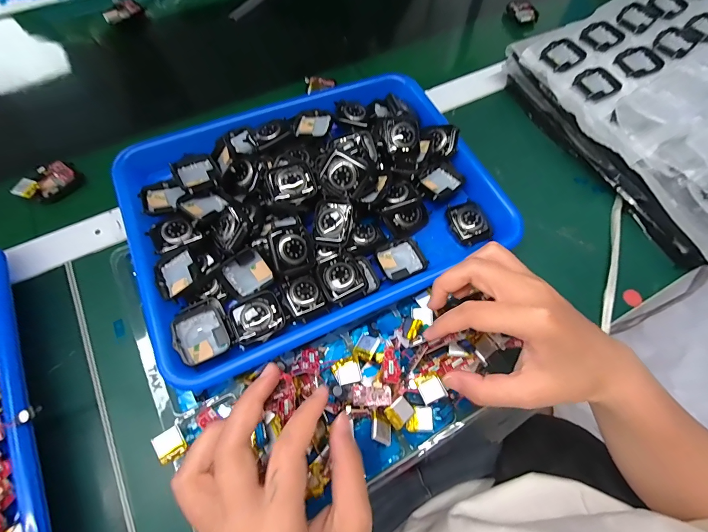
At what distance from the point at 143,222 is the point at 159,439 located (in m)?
0.18

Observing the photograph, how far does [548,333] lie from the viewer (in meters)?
0.21

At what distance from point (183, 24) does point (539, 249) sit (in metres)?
1.18

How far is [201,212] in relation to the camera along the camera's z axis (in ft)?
1.00

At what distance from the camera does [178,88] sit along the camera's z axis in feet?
3.39

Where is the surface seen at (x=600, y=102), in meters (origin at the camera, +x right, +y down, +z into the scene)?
(0.260, -0.173, 0.357)

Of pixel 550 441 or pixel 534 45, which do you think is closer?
pixel 550 441

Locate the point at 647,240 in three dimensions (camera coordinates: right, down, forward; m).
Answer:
(0.300, -0.026, 0.346)

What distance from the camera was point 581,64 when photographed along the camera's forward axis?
374 mm

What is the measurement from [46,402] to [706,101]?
2.071 ft

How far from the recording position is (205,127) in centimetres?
35.7

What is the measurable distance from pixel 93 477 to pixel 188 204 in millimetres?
231

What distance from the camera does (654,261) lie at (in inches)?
13.38

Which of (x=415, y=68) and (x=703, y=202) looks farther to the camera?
(x=415, y=68)

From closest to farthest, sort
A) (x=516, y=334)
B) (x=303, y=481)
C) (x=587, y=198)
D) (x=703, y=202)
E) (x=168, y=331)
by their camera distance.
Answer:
(x=303, y=481) < (x=516, y=334) < (x=168, y=331) < (x=703, y=202) < (x=587, y=198)

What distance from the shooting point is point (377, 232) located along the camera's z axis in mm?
313

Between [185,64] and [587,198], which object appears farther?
[185,64]

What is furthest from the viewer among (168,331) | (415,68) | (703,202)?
(415,68)

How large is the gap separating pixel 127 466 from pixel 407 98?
43.3cm

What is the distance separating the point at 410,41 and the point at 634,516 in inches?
69.91

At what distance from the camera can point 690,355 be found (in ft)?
1.87

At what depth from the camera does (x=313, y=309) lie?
10.95 inches

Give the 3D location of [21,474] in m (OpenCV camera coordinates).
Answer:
(-0.220, 0.138, 0.224)
